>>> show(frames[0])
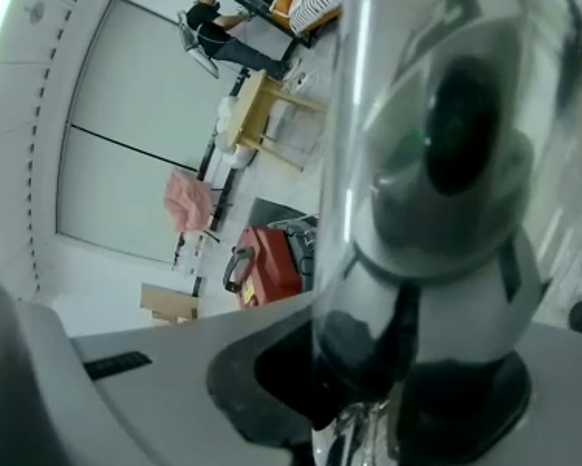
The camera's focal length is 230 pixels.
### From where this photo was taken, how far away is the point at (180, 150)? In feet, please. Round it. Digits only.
11

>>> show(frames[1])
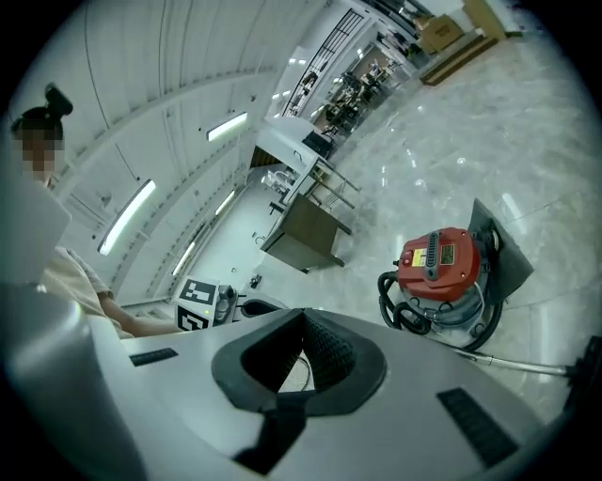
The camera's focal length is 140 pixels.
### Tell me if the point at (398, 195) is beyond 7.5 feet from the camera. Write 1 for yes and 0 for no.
0

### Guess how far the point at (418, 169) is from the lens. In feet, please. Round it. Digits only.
3

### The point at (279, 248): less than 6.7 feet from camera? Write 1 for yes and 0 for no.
1

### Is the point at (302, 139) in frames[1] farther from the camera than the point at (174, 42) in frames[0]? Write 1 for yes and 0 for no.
1

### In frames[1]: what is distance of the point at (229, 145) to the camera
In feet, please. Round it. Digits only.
10

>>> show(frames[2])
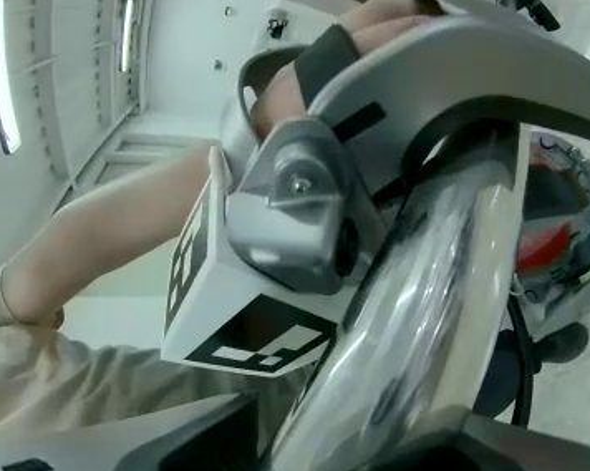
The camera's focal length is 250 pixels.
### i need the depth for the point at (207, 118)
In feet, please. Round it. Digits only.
17

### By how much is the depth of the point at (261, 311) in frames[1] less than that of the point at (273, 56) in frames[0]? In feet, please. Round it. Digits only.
8

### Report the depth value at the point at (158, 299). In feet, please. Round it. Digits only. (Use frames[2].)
7

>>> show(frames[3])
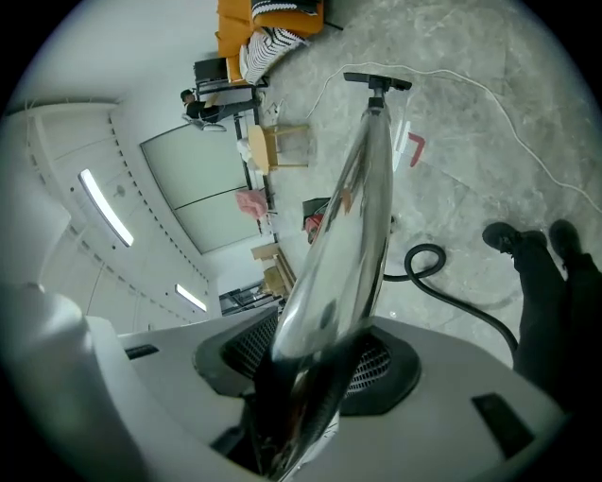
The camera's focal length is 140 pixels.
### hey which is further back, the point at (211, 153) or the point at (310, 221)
point at (211, 153)

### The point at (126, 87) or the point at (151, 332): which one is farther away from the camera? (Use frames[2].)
point at (126, 87)

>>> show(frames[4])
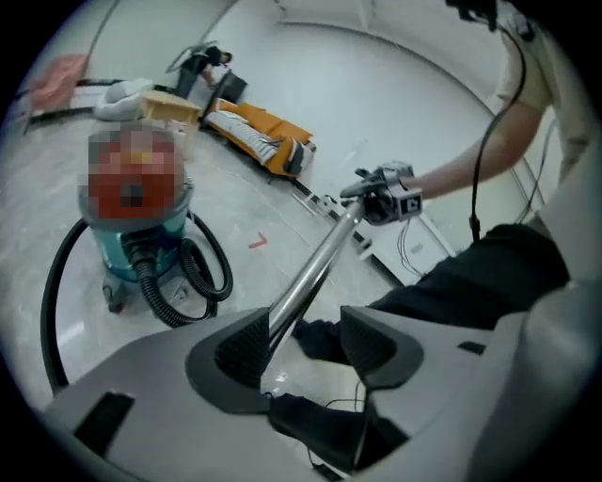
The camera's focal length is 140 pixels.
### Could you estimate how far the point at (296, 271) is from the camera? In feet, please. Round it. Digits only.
3

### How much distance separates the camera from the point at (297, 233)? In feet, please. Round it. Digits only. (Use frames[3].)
9

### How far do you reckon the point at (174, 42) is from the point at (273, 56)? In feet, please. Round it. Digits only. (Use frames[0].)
4

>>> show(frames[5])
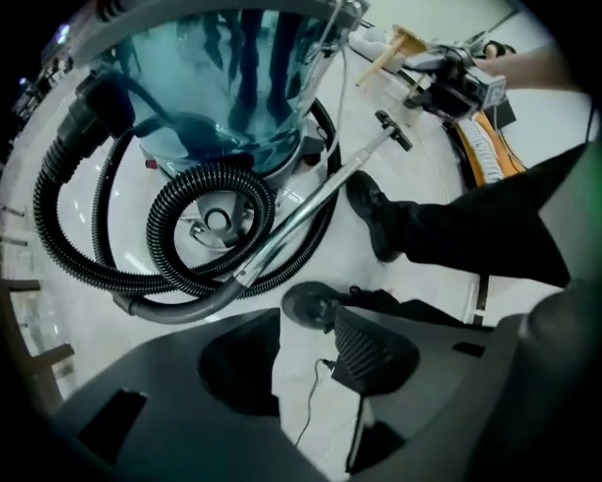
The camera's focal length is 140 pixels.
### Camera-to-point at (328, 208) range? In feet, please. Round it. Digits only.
1

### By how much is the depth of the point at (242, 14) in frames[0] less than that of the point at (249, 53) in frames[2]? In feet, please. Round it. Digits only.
9

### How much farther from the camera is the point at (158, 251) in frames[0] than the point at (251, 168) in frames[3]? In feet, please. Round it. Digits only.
5

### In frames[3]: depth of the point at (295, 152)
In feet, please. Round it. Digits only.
5

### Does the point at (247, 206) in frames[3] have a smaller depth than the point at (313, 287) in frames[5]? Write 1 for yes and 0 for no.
0

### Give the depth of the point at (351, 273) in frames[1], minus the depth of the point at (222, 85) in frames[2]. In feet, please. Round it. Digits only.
-13

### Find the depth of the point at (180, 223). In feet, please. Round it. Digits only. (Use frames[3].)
11

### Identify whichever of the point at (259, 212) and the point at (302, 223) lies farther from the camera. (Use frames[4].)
point at (302, 223)

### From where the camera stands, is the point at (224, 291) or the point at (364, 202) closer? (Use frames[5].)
point at (224, 291)

